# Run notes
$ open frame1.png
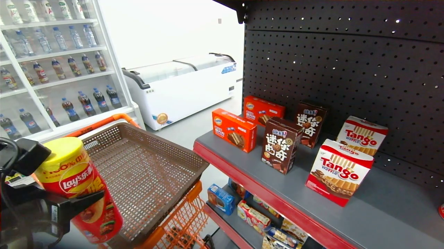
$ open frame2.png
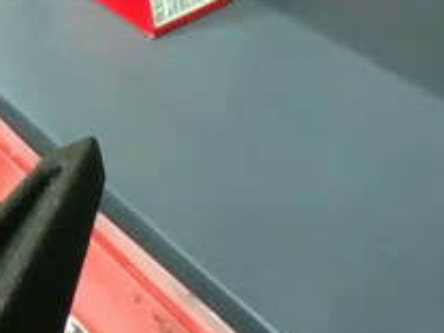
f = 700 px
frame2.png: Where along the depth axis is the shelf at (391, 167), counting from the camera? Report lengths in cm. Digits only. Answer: 25.2
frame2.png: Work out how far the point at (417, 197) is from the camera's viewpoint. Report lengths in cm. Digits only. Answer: 24.0
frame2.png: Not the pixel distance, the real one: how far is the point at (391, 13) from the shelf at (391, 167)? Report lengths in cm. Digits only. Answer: 10.5
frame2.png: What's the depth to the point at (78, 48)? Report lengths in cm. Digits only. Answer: 32.8
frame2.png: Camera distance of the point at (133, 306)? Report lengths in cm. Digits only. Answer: 24.2
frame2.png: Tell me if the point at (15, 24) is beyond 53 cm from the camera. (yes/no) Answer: No
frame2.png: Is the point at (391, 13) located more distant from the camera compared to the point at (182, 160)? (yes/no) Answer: Yes
